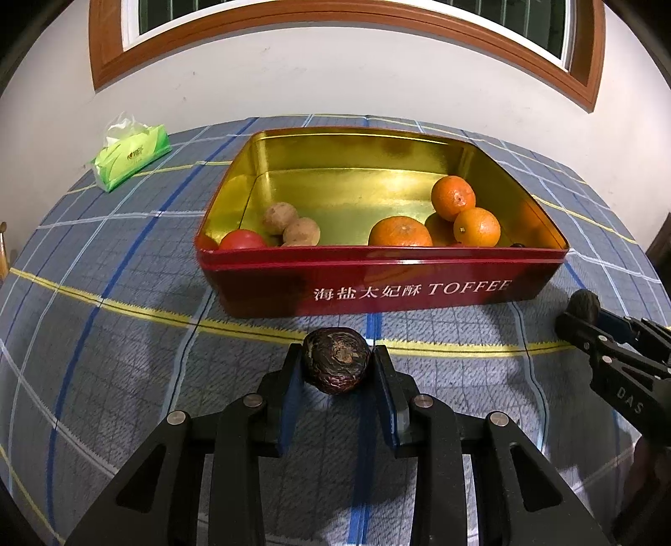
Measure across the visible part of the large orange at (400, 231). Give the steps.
True span ≈ 3.6 cm
Edge pixels: (370, 231), (428, 231)
Span in pixels = 428 - 370 = 58 px
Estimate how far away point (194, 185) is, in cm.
24.4
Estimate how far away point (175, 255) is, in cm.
17.4
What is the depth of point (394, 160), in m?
0.248
